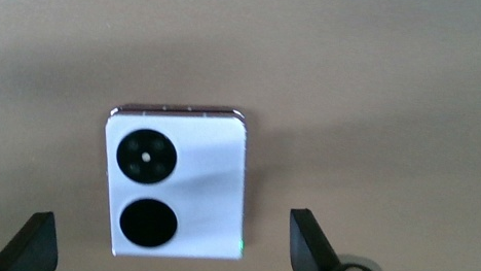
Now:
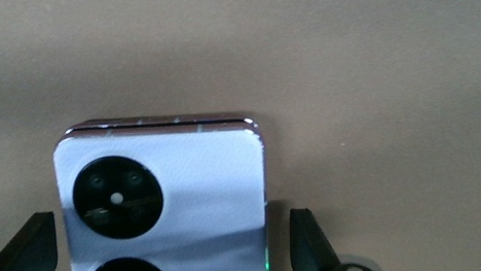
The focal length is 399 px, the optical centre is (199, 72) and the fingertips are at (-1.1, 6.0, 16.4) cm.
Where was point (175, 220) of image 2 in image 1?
[183, 175]
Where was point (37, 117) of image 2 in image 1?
[78, 95]
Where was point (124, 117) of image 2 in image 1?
[153, 103]
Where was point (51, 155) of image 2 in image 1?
[99, 124]
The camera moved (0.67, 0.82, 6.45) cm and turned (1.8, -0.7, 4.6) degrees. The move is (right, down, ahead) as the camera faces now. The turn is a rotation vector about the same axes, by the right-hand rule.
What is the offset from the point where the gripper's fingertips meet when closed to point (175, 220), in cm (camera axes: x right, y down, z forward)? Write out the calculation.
Match in image 1: (183, 175)
Lens distortion: small
Without the rotation = (183, 175) rotated by (-1.8, 0.7, -4.6) degrees = (197, 189)
Disparity in y = 189 - 220 = -31 px
Pixels from centre = 189 - 72 = 117 px
Depth = (focal length * move down - pixels from centre * move ahead) / disparity = (399 * 0.82 - 117 * 6.45) / (-31) = (327.18 - 754.65) / (-31) = -427.47 / (-31) = 13.8 cm
Right of the camera = (x - centre x) * depth / focal length = (175 - 199) * 13.8 / 399 = -0.8 cm
Down from the camera = (y - centre y) * depth / focal length = (220 - 72) * 13.8 / 399 = 5.1 cm
Offset = (right, down, depth) - fingertips = (-0.8, 5.1, 13.8) - (-1.1, 6.0, 16.4) = (0.3, -0.9, -2.6) cm
Between the fingers? maybe
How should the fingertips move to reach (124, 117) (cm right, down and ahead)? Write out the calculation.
Match in image 1: (153, 103)
Lens distortion: small
Without the rotation = (153, 103) rotated by (-1.8, 0.7, -4.6) degrees = (161, 119)
Disparity in x = 161 - 124 = 37 px
Pixels from centre = 161 - 199 = -38 px
Depth = (focal length * move right - pixels from centre * move ahead) / disparity = (399 * 0.67 - (-38) * 6.45) / 37 = (267.33 - (-245.1)) / 37 = 512.43 / 37 = 13.8 cm
Right of the camera = (x - centre x) * depth / focal length = (124 - 199) * 13.8 / 399 = -2.6 cm
Down from the camera = (y - centre y) * depth / focal length = (117 - 72) * 13.8 / 399 = 1.6 cm
Offset = (right, down, depth) - fingertips = (-2.6, 1.6, 13.8) - (-1.1, 6.0, 16.4) = (-1.5, -4.4, -2.6) cm
Between the fingers? no
